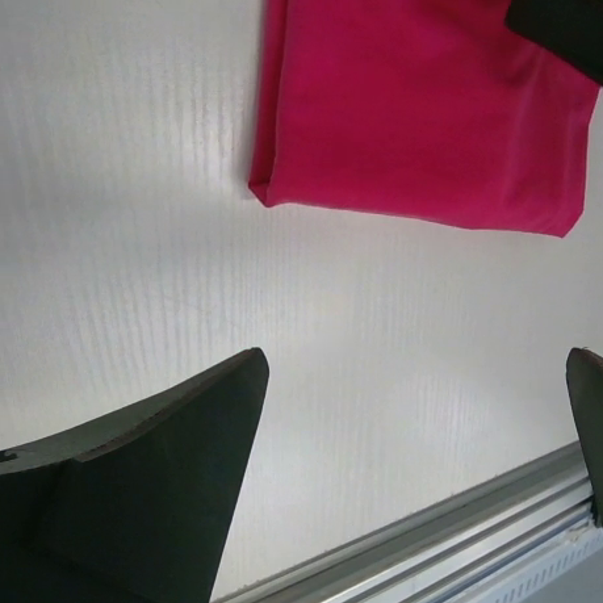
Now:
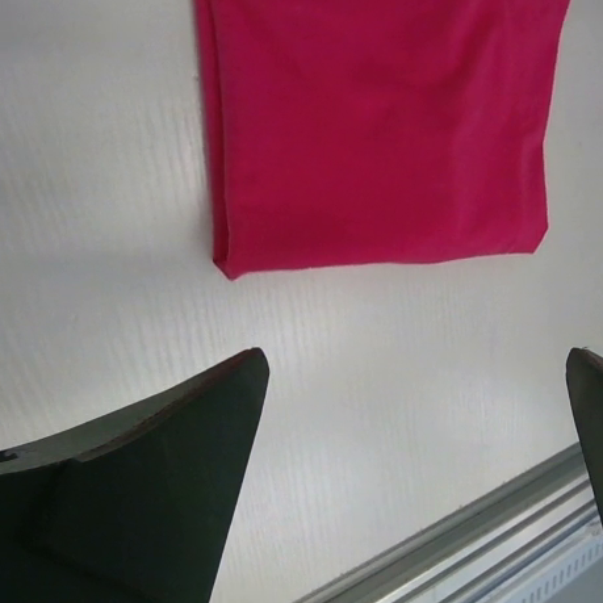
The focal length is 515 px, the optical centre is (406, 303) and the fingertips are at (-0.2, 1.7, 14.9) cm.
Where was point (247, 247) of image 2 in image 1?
[290, 173]
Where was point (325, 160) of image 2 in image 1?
[382, 95]
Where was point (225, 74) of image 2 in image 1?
out of view
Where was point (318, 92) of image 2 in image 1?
[386, 22]
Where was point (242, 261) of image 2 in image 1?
[282, 187]
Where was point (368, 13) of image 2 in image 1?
out of view
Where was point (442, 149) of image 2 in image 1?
[496, 108]
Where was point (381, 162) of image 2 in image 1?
[436, 109]
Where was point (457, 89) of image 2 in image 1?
[518, 49]
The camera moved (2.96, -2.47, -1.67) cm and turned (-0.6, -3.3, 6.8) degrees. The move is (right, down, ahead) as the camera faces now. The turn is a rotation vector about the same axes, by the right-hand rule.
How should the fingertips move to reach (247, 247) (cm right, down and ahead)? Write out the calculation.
Match in image 1: (290, 173)
Lens distortion: small
With the camera's turn undone = (290, 173) rotated by (0.6, 3.3, -6.8) degrees = (306, 182)
Shift in y = 182 − 247 = -65 px
Pixels from centre = 182 − 303 = -121 px
Depth = (focal length × move down − pixels from centre × move ahead) ÷ shift = (515 × (-2.47) − (-121) × (-1.67)) ÷ (-65) = (-1272.05 − 202.07) ÷ (-65) = -1474.12 ÷ (-65) = 22.7 cm
Right of the camera = (x − centre x) × depth ÷ focal length = (247 − 406) × 22.7 ÷ 515 = -7.0 cm
Down from the camera = (y − centre y) × depth ÷ focal length = (247 − 303) × 22.7 ÷ 515 = -2.5 cm
From the fingertips = (right, down, depth) − fingertips = (-7.0, -2.5, 22.7) − (-0.2, 1.7, 14.9) = (-6.8, -4.2, 7.8) cm
If I closed now, would that point be between the fingertips? no
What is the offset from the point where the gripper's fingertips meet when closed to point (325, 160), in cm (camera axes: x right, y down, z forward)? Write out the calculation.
Match in image 1: (382, 95)
Lens distortion: small
With the camera's turn undone = (382, 95) rotated by (0.6, 3.3, -6.8) degrees = (387, 92)
Shift in y = 92 − 160 = -68 px
Pixels from centre = 92 − 303 = -211 px
Depth = (focal length × move down − pixels from centre × move ahead) ÷ shift = (515 × (-2.47) − (-211) × (-1.67)) ÷ (-68) = (-1272.05 − 352.37) ÷ (-68) = -1624.42 ÷ (-68) = 23.9 cm
Right of the camera = (x − centre x) × depth ÷ focal length = (325 − 406) × 23.9 ÷ 515 = -3.8 cm
Down from the camera = (y − centre y) × depth ÷ focal length = (160 − 303) × 23.9 ÷ 515 = -6.6 cm
From the fingertips = (right, down, depth) − fingertips = (-3.8, -6.6, 23.9) − (-0.2, 1.7, 14.9) = (-3.6, -8.3, 9.0) cm
If I closed now, would that point be between the fingertips? no
